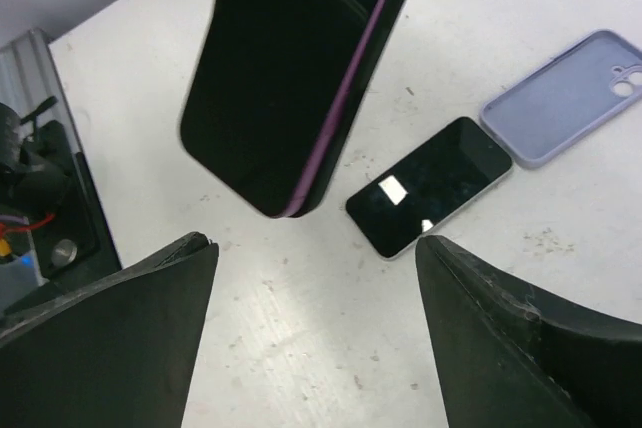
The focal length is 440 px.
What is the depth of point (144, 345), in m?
0.091
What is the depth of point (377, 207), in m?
0.397
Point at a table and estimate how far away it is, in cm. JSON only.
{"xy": [601, 248], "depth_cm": 34.4}
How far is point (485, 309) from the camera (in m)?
0.090
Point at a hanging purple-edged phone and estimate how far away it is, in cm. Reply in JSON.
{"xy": [287, 78], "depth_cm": 15.2}
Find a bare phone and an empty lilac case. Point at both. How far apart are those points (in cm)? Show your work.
Bare phone: at (430, 187), depth ~ 38.9 cm
Empty lilac case: at (572, 98), depth ~ 39.3 cm
Difference in the image plane ~ 15.4 cm
Depth difference = 39.3 - 38.9 = 0.4 cm
Straight-line distance = sqrt(difference in the image plane**2 + depth difference**2) = sqrt(15.4**2 + 0.4**2) = 15.4 cm
